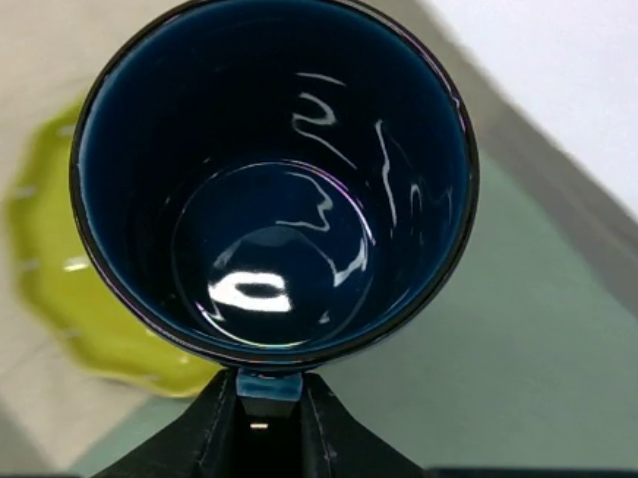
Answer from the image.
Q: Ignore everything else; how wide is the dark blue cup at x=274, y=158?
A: 8.3 cm
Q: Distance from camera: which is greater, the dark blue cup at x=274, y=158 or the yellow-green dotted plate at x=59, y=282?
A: the yellow-green dotted plate
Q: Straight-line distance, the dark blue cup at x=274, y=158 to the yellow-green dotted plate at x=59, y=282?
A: 19.3 cm
